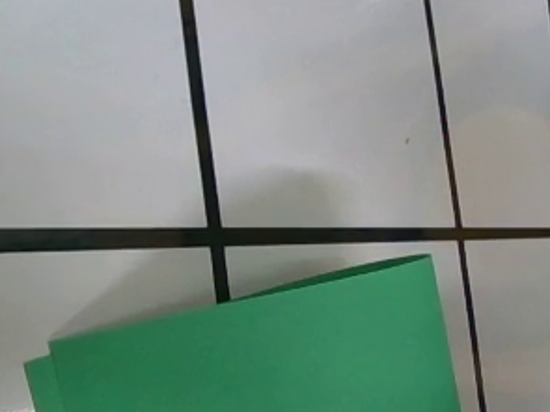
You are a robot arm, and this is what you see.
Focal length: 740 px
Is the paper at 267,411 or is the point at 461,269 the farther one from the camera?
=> point at 461,269
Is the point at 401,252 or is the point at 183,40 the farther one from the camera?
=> point at 401,252
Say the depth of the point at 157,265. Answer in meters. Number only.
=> 0.141
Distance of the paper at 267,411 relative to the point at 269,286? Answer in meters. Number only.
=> 0.037
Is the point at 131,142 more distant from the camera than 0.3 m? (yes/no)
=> no
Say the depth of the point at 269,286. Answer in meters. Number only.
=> 0.162
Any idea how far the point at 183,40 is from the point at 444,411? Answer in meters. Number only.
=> 0.095
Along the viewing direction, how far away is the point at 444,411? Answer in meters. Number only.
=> 0.152
